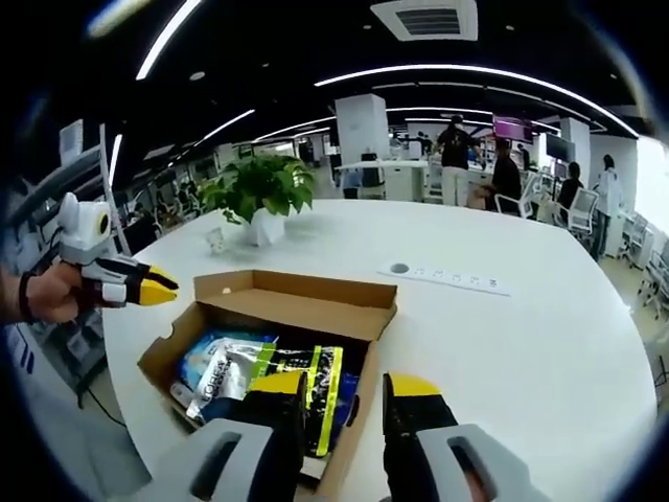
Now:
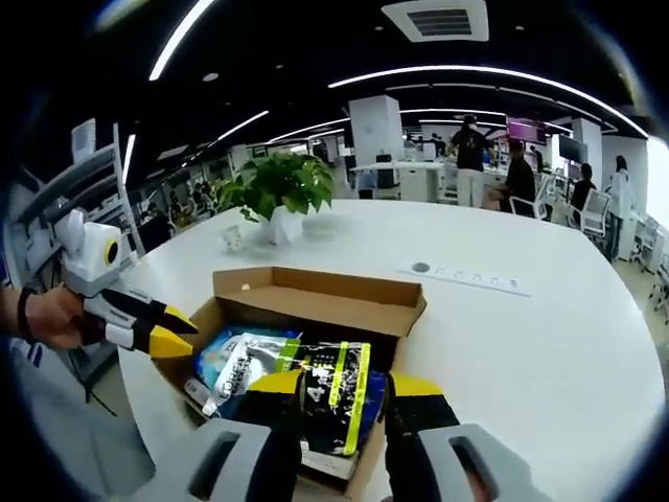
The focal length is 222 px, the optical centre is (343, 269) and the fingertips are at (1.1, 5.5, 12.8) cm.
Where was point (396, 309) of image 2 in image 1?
[371, 311]
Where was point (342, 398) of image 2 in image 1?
[315, 401]
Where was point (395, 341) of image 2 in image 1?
[366, 345]
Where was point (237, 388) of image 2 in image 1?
[218, 391]
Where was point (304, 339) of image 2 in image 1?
[280, 343]
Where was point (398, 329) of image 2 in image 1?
[370, 333]
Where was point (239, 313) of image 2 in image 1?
[221, 317]
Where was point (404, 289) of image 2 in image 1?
[379, 291]
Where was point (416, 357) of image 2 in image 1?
[391, 358]
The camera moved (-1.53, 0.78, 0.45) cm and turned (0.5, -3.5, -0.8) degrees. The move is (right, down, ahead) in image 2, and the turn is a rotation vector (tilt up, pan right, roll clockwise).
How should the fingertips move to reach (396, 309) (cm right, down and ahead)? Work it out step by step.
Match in image 1: (371, 311)
Lens distortion: too large to triangulate
Depth by eye ≈ 32.3 cm
Right of the camera ≈ 8.0 cm
Down from the camera ≈ 5.9 cm
Offset = (right, down, depth) - fingertips = (8.0, 5.9, 32.3) - (1.1, 5.5, 12.8) = (6.9, 0.4, 19.5) cm
Between the fingers? no
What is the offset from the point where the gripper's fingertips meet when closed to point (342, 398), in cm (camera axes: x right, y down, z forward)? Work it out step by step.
Match in image 1: (315, 401)
Lens distortion: too large to triangulate
Depth by eye ≈ 16.8 cm
Right of the camera ≈ -0.1 cm
Down from the camera ≈ 11.1 cm
Offset = (right, down, depth) - fingertips = (-0.1, 11.1, 16.8) - (1.1, 5.5, 12.8) = (-1.2, 5.6, 4.0) cm
Between the fingers? no
